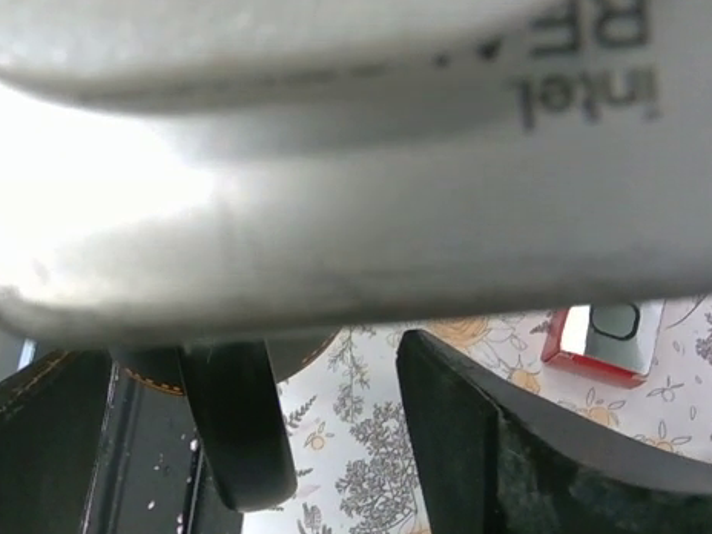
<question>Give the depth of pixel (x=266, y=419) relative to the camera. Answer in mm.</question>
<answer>126 millimetres.</answer>
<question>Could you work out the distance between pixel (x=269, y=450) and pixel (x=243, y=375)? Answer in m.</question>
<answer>0.019 metres.</answer>
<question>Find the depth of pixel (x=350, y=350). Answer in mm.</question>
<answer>418 millimetres.</answer>
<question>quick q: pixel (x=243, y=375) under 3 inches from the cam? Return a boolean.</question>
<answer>False</answer>
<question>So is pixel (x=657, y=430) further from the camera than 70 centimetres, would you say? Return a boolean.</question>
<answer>False</answer>
